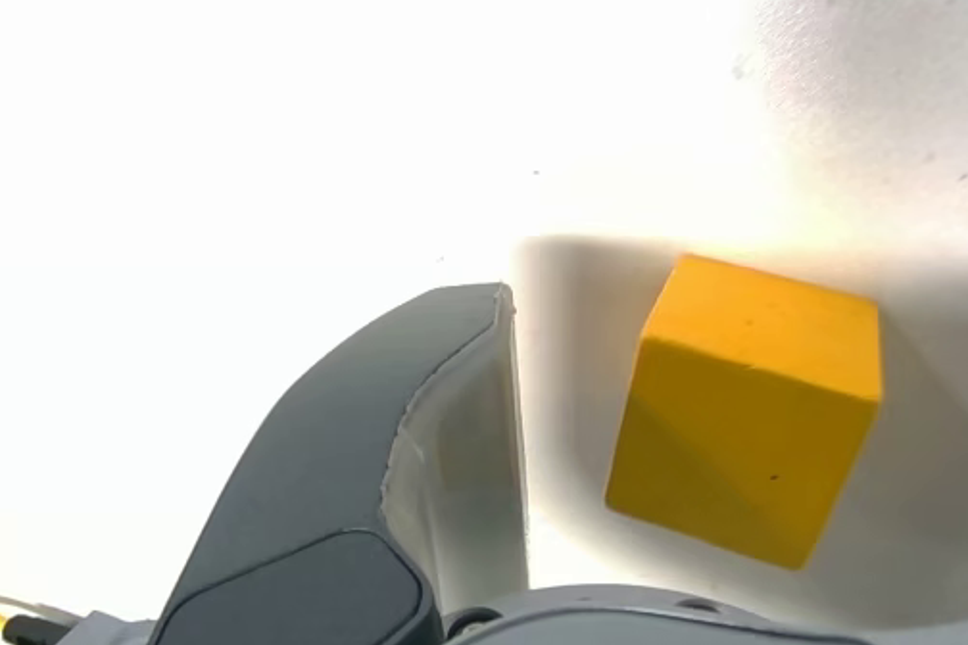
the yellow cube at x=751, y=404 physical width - 3.9 centimetres
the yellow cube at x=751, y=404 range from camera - 12.7 centimetres
